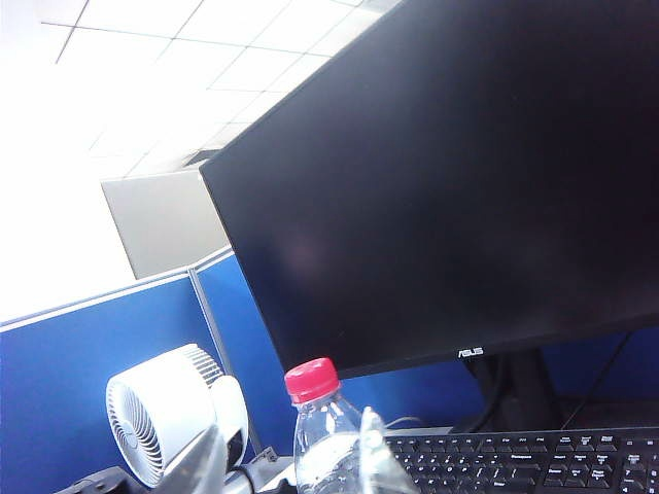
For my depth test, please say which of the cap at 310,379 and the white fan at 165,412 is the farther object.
The white fan, by depth.

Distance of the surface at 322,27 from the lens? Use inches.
The depth is 113.3 in.

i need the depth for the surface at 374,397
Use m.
Roughly 0.775 m from the viewpoint.

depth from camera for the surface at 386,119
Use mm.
About 488 mm.

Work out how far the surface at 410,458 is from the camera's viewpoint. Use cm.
Close to 55.7 cm.

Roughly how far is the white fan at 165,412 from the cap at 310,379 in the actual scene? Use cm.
Somewhere around 55.3 cm.

